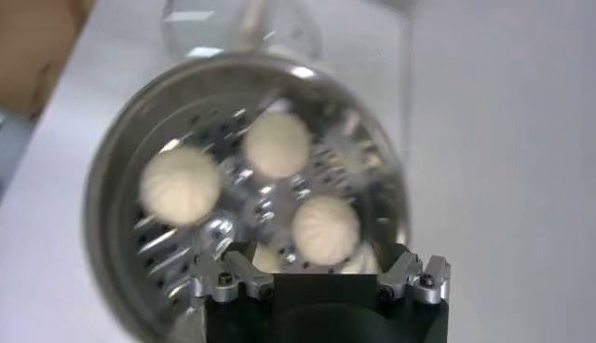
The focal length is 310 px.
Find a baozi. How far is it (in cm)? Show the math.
Position in the image: (277, 144)
Opposite edges: (254, 121), (301, 168)
Apparent size = sqrt((301 - 254)^2 + (168 - 121)^2) = 66 px
True size: about 7.4 cm
Depth = focal length * true size / apparent size = 310 * 7.4 / 66 = 34.8 cm
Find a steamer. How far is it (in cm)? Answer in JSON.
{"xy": [116, 187], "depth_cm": 27.1}
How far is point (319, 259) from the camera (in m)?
0.320
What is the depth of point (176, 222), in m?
0.289
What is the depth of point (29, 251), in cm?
37.8
